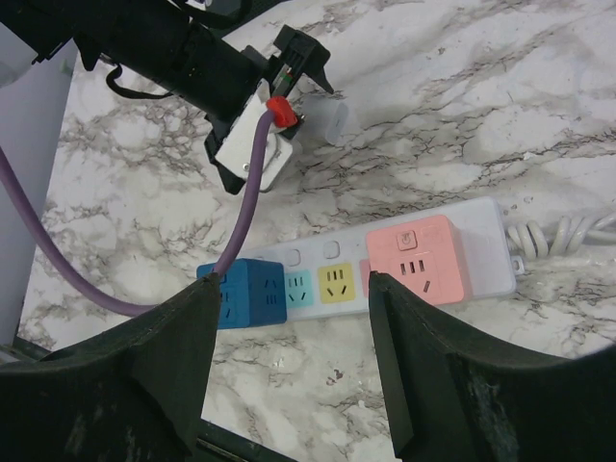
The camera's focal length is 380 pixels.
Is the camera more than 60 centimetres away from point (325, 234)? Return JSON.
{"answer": false}
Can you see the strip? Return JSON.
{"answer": true}
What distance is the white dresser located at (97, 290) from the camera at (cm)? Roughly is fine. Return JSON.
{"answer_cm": null}
